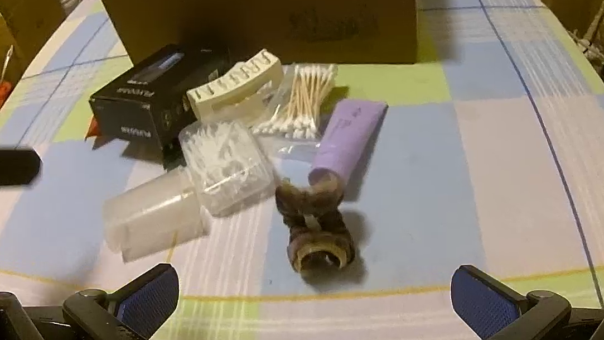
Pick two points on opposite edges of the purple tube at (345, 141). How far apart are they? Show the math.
Actual size ≈ 3.2 cm
Edges: (325, 131), (363, 151)
Apparent size = √((363 − 325)² + (151 − 131)²) = 43 px
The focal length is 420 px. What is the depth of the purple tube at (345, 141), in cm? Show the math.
Depth = focal length × actual size ÷ apparent size = 420 × 3.2 ÷ 43 = 31.3 cm
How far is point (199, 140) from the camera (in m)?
0.335
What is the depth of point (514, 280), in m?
0.235
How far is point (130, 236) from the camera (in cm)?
29.4
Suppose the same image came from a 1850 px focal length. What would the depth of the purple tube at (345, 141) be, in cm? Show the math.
Depth = focal length × actual size ÷ apparent size = 1850 × 3.2 ÷ 43 = 137.7 cm
